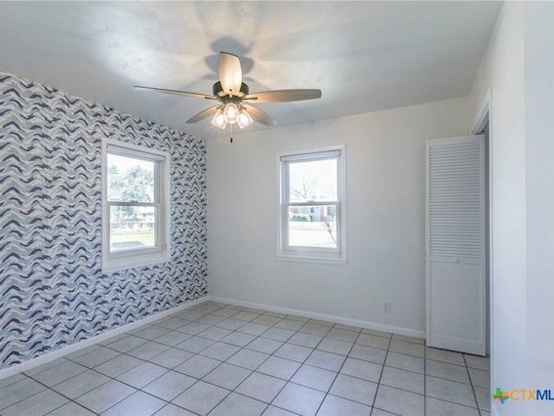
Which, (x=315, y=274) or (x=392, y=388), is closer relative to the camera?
(x=392, y=388)

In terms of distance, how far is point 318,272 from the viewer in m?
3.72

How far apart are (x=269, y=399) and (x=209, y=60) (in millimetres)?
2616

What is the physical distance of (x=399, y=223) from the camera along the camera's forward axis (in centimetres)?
330

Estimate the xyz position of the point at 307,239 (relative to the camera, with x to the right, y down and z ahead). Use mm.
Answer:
(419, 440, 3950)

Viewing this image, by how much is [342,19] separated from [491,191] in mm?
1506

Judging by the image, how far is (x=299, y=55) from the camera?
2.15m

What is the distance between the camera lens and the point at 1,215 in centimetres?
228

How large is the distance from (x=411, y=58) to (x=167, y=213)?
3.27 meters

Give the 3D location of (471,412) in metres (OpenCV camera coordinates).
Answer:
(1.33, 1.40, 2.00)

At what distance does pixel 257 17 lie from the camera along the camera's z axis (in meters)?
1.72

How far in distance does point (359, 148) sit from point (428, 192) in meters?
0.95

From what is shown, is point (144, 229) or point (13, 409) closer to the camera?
point (13, 409)

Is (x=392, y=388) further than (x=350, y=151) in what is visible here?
No

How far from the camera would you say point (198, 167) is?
14.4ft

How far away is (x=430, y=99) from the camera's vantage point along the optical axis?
307cm

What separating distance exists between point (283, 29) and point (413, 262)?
269 cm

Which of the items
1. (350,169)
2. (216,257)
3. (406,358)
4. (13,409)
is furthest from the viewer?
(216,257)

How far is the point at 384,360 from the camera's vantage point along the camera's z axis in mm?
2678

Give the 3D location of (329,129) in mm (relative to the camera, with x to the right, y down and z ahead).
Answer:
(660, -1004, 3655)

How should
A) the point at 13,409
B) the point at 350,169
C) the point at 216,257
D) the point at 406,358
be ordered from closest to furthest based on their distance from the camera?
1. the point at 13,409
2. the point at 406,358
3. the point at 350,169
4. the point at 216,257

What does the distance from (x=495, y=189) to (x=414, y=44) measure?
1153 mm

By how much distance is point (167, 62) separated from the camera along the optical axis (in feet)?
7.24
